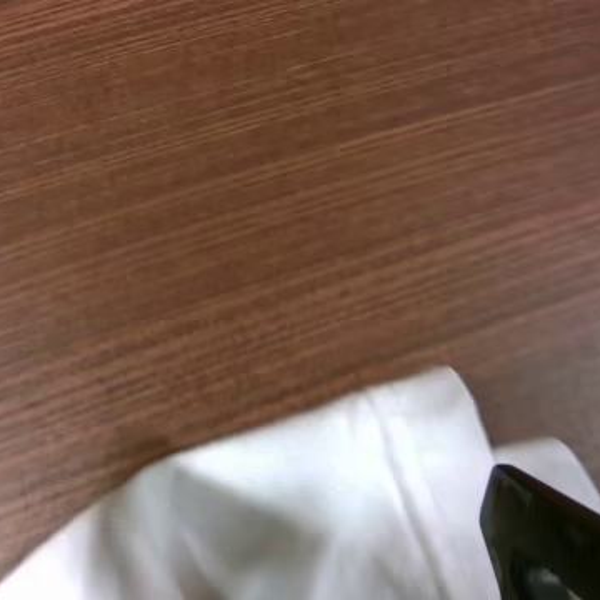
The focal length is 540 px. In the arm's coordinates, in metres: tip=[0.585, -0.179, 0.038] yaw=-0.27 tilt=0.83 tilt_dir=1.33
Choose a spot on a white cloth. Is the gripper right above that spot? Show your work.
White cloth: pixel (320, 507)
Where the gripper would land: (234, 500)
Gap right in the image ≈ 0.022 m
Gap up in the image ≈ -0.001 m
Image right, in the arm's axes = (cos(yaw), sin(yaw)) = (cos(-0.27), sin(-0.27)) = (0.964, -0.267)
Image up, in the arm's axes = (-sin(yaw), cos(yaw)) = (0.267, 0.964)
Move = gap right × image right + gap up × image up = 0.022 × (0.964, -0.267) + (-0.001) × (0.267, 0.964) = (0.021, -0.007) m
Target = tip + move = (0.585, -0.179) + (0.021, -0.007) = (0.606, -0.186) m
Length of the move = √(0.021² + (-0.007)²) = 0.022 m
Lined up (within 0.02 m)? 0.022 ≥ 0.02, so no
